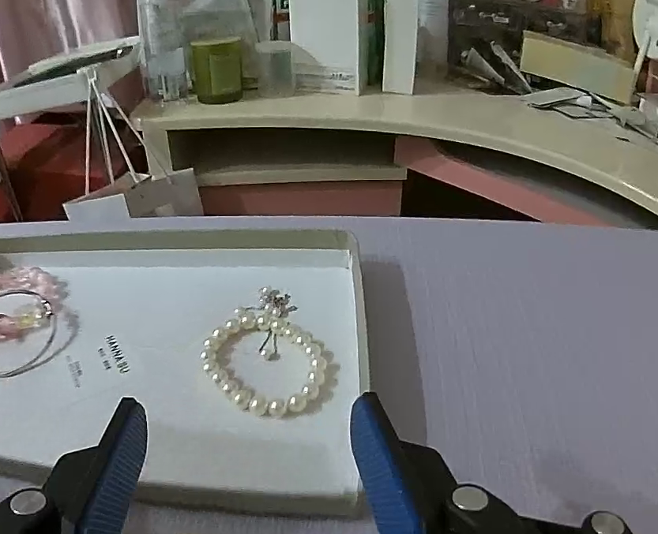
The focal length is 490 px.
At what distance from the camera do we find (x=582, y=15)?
2.707 feet

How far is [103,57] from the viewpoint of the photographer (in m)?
0.60

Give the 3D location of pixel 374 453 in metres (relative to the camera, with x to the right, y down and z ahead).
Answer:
(0.010, 0.039, 0.098)

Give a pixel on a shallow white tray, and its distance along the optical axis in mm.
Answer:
(178,429), 225 mm

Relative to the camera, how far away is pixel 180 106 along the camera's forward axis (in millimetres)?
673

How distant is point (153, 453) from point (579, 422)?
223 mm

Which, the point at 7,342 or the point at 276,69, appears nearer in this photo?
the point at 7,342

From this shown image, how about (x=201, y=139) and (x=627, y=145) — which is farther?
(x=201, y=139)

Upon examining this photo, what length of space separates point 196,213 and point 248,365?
0.48 metres

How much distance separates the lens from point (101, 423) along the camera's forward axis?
0.22 m

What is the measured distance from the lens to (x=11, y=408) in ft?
0.74

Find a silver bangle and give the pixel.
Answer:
[12, 367]

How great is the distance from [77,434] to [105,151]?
20.74 inches

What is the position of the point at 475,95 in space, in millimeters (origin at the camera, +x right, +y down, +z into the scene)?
(248, -281, 748)

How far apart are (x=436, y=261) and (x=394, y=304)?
5.8 centimetres

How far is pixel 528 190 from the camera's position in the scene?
0.60m

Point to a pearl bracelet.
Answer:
(271, 360)

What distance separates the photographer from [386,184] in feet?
2.41

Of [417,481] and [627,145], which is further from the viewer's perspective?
[627,145]

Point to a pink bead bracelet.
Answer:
(30,285)

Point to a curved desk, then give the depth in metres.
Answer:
(409, 119), 0.644 metres

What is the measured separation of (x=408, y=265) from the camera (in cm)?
34.1
